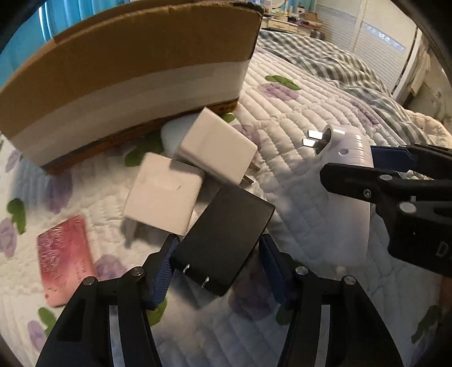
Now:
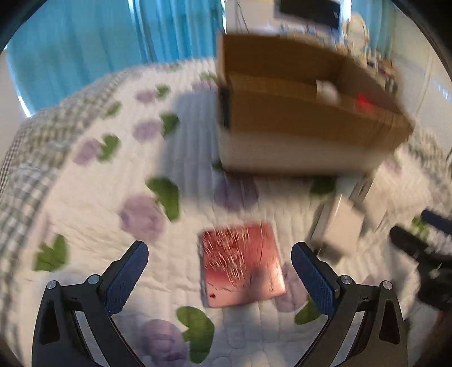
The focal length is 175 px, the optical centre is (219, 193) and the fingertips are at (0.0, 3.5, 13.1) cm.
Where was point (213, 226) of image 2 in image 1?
[44, 231]
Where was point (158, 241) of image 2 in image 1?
[14, 254]
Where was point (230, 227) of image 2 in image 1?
[51, 229]
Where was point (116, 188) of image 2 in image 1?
out of view
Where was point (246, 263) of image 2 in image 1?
[60, 262]
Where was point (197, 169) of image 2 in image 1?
[37, 179]
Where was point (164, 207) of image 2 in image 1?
[17, 223]
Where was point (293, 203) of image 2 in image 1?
[105, 184]
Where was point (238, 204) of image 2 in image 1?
[59, 203]
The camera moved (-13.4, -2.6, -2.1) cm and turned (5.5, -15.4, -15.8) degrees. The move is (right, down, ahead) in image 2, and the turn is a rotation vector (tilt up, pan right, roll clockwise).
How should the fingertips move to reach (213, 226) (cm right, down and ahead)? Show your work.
Match in image 1: (44, 231)
Lens distortion: too large to triangulate
Depth by eye ≈ 15.6 cm
Right of the camera = (x - centre x) · depth / focal length = (213 - 219) · 15.6 / 175 = -0.5 cm
Down from the camera = (y - centre y) · depth / focal length = (226 - 193) · 15.6 / 175 = 2.9 cm
Offset = (right, down, depth) - fingertips = (-0.5, 2.9, 15.6) - (0.0, 3.5, 13.1) = (-0.5, -0.6, 2.5) cm
Between the fingers? no
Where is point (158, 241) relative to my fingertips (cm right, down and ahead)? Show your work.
Match in image 1: (14, 254)
Lens distortion: too large to triangulate
Depth by eye ≈ 13.6 cm
Right of the camera ≈ -5.1 cm
Down from the camera ≈ 4.1 cm
Offset = (right, down, depth) - fingertips = (-5.1, 4.1, 13.6) - (0.0, 3.5, 13.1) = (-5.1, 0.6, 0.5) cm
Between the fingers? no
